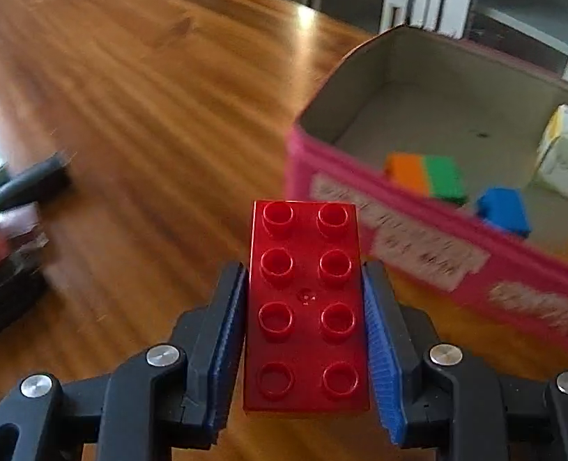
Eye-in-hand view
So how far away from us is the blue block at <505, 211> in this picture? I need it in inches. It's roughly 8 inches from the lens.
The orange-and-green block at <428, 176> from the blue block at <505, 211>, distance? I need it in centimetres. roughly 5 centimetres
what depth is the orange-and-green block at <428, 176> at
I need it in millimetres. 221 millimetres from the camera.
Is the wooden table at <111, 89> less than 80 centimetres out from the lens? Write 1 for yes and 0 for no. 1
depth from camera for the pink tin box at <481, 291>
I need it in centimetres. The pink tin box at <481, 291> sits about 20 centimetres away.
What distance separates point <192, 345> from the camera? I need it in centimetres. I'd estimate 9 centimetres.
